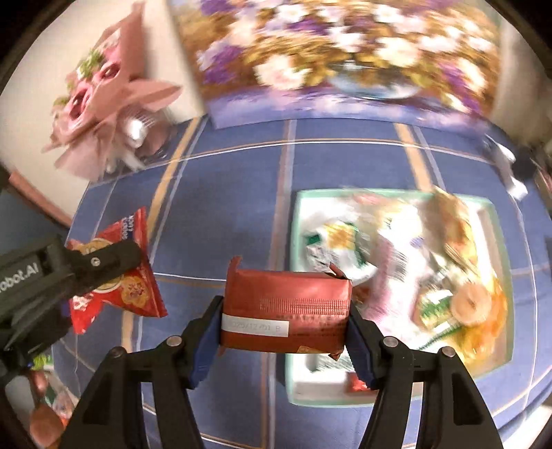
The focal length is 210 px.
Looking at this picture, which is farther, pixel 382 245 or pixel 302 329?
pixel 382 245

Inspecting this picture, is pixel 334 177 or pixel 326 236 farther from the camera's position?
pixel 334 177

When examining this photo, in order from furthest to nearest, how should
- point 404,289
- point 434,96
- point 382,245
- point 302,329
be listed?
point 434,96 → point 382,245 → point 404,289 → point 302,329

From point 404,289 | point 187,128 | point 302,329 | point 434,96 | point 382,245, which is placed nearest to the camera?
point 302,329

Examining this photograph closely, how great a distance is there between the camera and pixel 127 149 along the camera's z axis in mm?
299

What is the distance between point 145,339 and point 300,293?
27.6 centimetres

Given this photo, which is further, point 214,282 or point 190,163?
point 190,163

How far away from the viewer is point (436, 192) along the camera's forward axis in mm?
203

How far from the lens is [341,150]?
295 millimetres

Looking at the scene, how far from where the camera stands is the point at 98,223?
36.6cm

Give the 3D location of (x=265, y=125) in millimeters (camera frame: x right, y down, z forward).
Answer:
(-25, -219, 353)

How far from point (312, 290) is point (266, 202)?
0.677 ft

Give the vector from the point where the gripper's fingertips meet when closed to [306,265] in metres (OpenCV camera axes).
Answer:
(0.027, -0.014, 0.087)

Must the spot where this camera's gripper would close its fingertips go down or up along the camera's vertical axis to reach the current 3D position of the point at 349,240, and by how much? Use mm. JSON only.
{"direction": "up", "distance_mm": 39}

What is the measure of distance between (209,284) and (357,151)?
28.7 cm

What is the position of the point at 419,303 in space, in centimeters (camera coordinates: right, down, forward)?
(14.5, 6.2, 17.9)

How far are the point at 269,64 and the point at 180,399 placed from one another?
0.399m

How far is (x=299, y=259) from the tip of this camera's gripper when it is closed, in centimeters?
9.7

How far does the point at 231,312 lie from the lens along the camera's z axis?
93mm

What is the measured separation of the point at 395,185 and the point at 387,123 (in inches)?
6.03

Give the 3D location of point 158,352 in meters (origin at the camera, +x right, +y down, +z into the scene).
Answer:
(-0.045, 0.041, 0.063)

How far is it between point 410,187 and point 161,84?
1.349 feet

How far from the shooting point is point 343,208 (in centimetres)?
25.2

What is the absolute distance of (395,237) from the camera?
0.193 m

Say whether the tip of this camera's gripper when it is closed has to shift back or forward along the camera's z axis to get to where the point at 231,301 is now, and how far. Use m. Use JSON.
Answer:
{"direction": "back", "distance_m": 0.035}

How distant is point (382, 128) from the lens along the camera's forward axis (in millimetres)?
302

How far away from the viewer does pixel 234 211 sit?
0.288 m
